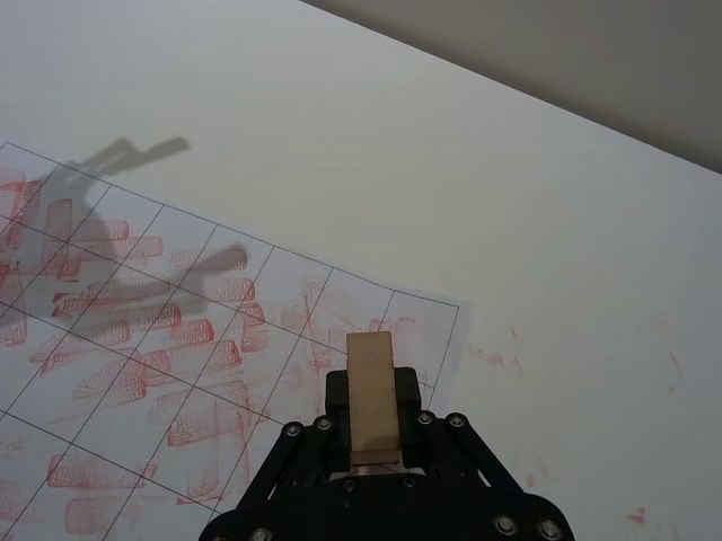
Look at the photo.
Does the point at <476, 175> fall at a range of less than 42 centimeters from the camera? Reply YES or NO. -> YES
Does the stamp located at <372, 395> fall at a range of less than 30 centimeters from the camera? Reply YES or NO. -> YES
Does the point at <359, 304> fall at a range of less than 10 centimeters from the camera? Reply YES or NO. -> NO
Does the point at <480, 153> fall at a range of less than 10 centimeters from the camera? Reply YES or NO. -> NO
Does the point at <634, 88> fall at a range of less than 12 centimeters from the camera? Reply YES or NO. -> NO
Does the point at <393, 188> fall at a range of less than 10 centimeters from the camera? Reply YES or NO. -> NO
